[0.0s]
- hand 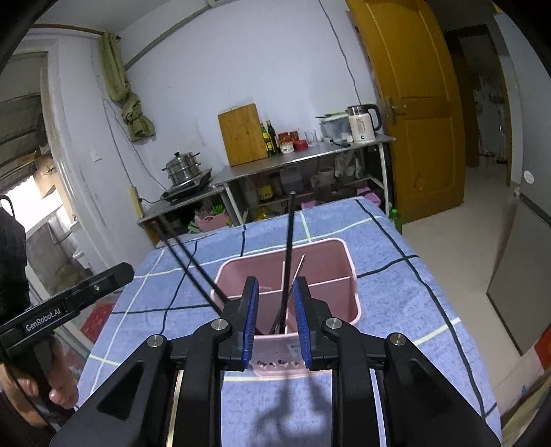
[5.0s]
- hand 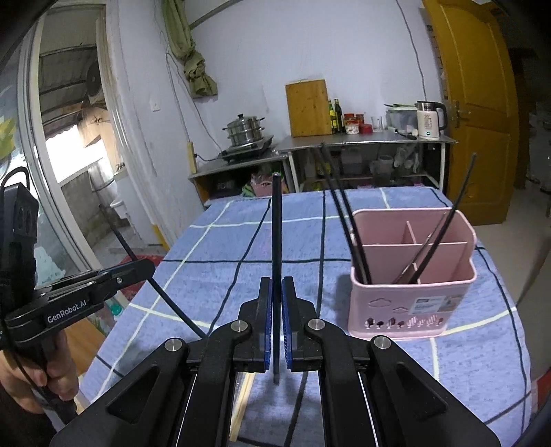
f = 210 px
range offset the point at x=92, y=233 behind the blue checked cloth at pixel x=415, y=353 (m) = 2.4
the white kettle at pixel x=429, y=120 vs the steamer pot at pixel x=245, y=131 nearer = white kettle
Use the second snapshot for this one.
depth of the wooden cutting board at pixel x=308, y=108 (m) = 1.4
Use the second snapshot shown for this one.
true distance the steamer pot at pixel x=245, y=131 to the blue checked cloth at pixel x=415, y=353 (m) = 1.5
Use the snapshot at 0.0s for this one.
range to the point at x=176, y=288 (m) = 0.5
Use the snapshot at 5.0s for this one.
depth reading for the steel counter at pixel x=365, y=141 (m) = 1.1
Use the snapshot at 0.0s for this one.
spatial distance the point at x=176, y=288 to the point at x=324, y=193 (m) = 1.2
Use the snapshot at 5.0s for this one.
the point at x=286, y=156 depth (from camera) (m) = 1.2
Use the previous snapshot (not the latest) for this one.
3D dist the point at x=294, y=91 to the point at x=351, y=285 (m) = 1.6
